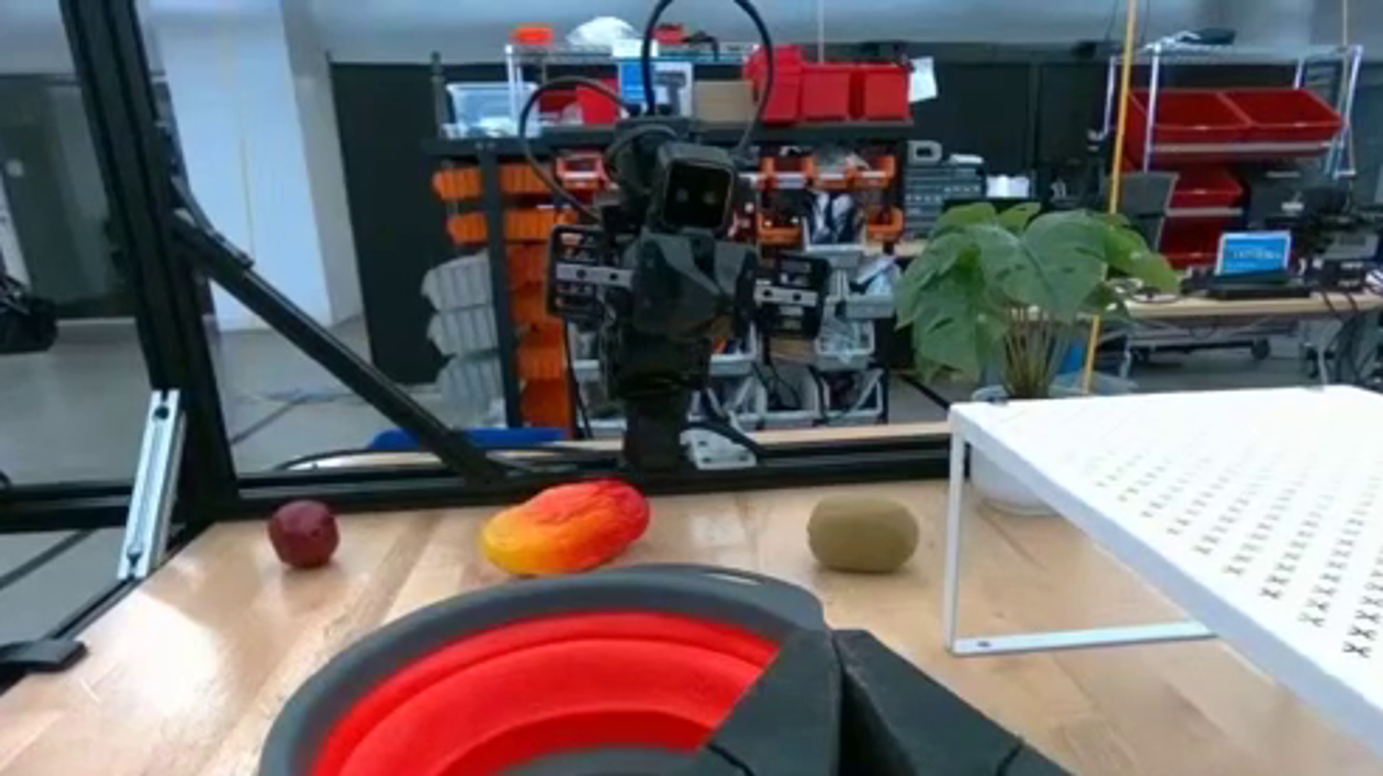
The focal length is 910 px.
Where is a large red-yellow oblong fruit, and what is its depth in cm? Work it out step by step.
Location: (555, 535)
Edges: (482, 546), (647, 513)
Apparent span = sqrt((647 - 482)^2 + (546 - 513)^2) = 168 px
Real span: about 11.5 cm
Distance from the camera = focal length * real span / apparent span = 910 * 11.5 / 168 = 62.3 cm
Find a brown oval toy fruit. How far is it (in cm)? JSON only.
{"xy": [304, 532], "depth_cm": 62.1}
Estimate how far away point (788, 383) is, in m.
2.486
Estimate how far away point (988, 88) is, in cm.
470.7
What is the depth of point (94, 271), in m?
4.592
